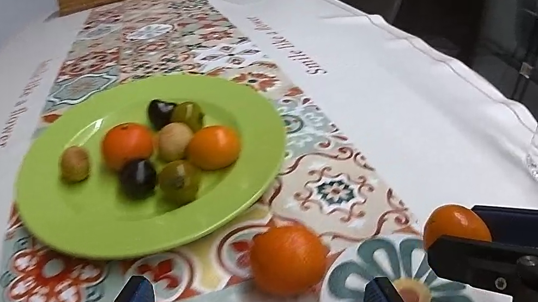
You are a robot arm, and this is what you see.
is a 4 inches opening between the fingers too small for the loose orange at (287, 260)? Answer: no
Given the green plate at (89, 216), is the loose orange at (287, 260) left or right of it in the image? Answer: right
